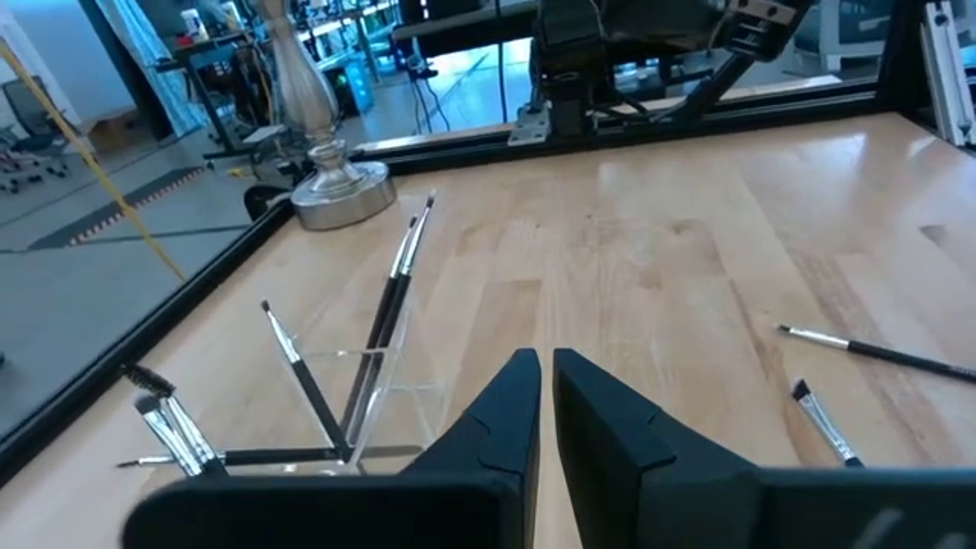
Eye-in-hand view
What planar move lines the claw up with the silver ferrule at (812,406), no forward motion (inches)? A rough figure will do. Answer: right: 7 inches, then down: 4 inches
With respect to the gripper, is the dark handle at (865,349) located on the left or on the right? Answer: right
Along the gripper's forward direction, how far do the fingertips have left to the dark handle at (865,349) (inches)? A rough figure will do. Answer: 7 inches
Is the gripper going to be short of the silver ferrule at (812,406) even after moving 4 inches in the direction it points? Reply YES or NO. Answer: YES
